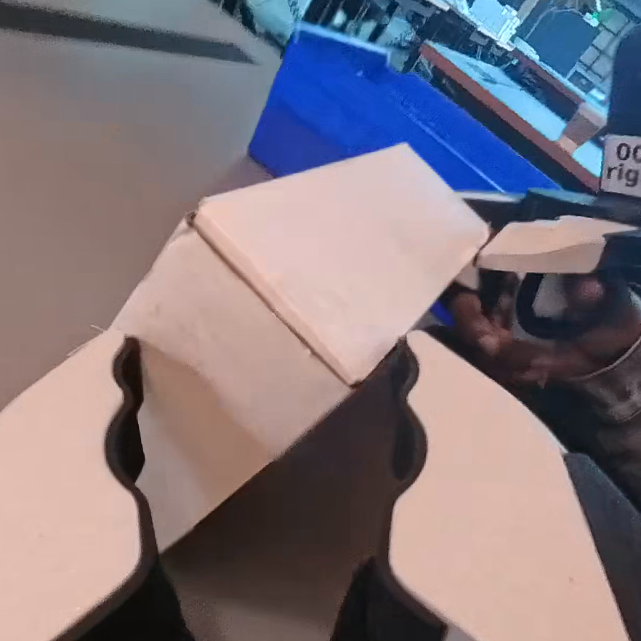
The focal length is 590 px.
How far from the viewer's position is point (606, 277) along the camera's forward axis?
0.972 ft

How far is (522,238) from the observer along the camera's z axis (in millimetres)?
237

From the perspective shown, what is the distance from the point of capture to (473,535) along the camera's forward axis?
76 millimetres

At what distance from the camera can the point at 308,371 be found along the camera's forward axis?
12.1 cm

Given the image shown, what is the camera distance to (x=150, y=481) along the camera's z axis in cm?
14.6

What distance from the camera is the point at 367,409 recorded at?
0.323 metres

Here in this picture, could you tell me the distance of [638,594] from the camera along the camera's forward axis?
0.069m

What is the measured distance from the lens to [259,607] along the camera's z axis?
0.635 feet

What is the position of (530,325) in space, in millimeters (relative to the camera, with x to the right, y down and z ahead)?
(92, 5, 273)

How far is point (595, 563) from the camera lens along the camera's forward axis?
0.073 meters
